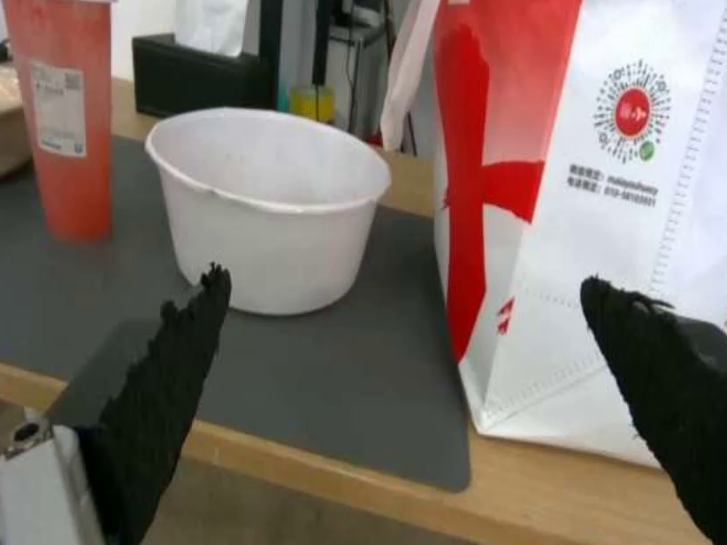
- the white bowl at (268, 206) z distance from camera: 33 cm
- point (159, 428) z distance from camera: 9 cm
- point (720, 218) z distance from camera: 27 cm
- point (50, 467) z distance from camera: 6 cm
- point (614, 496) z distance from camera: 31 cm
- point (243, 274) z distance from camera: 37 cm
